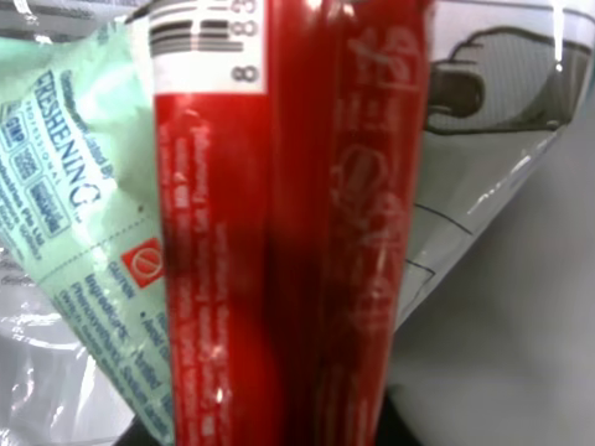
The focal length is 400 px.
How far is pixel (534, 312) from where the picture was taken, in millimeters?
Looks like 108 millimeters.

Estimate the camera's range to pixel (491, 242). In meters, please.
Roughly 0.106 meters.

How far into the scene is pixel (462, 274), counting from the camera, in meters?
Approximately 0.107 meters.

